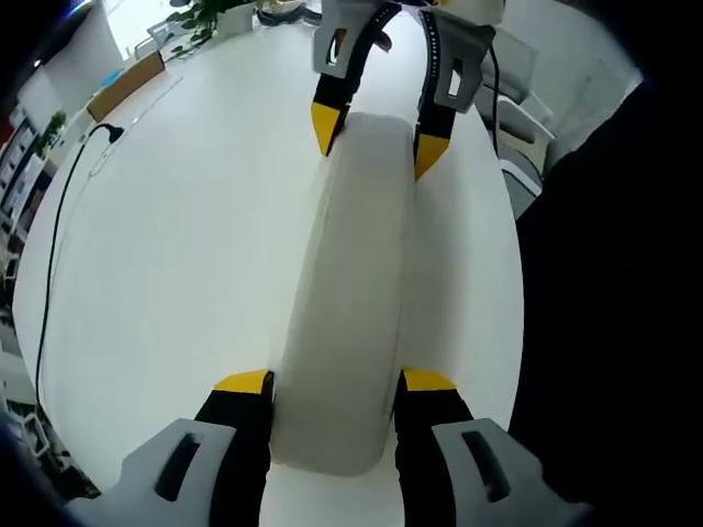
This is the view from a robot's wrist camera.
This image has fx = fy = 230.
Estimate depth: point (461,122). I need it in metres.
Roughly 0.205 m from the viewpoint.
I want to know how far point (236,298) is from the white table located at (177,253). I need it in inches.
~2.6 in
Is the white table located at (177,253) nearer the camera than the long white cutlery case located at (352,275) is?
no
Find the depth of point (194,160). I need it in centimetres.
I'd say 17.9 cm.
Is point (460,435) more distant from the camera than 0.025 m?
yes
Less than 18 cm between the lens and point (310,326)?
yes
